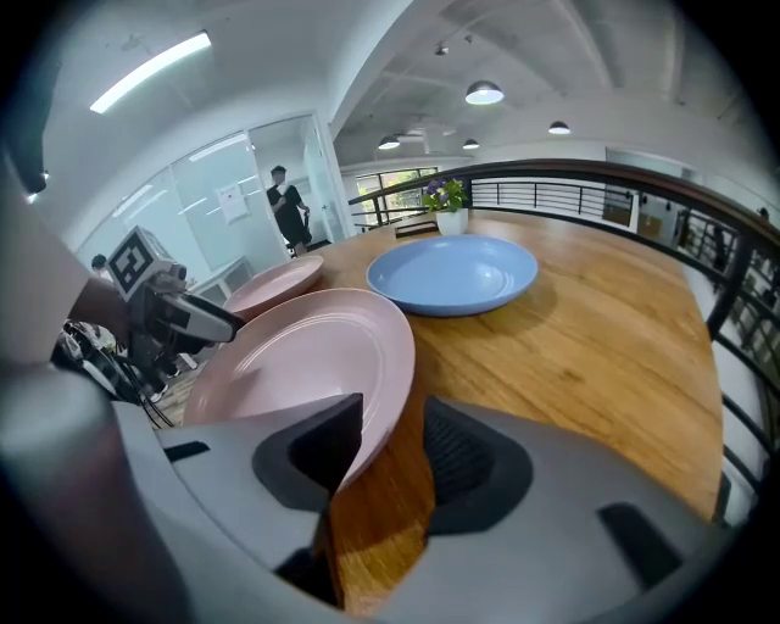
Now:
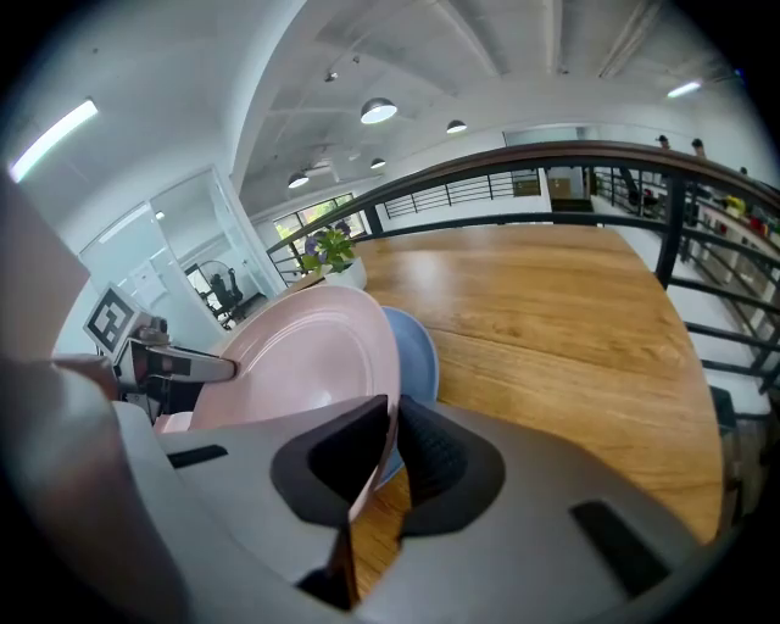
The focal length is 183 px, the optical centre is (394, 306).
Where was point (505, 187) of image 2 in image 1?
[595, 206]
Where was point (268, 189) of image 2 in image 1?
[358, 145]
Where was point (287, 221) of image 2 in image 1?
[367, 180]
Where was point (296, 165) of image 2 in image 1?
[390, 128]
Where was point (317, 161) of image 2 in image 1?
[411, 129]
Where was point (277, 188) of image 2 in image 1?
[367, 146]
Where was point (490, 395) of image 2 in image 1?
[561, 295]
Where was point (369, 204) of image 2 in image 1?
[467, 177]
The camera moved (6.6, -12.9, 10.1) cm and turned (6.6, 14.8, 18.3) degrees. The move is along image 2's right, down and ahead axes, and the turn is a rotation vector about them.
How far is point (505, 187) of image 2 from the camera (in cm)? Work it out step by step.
In image 1: (595, 206)
Lens distortion: too large to triangulate
Depth ≈ 421.2 cm
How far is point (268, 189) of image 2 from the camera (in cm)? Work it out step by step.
In image 1: (358, 145)
Lens distortion: too large to triangulate
Depth ≈ 361.8 cm
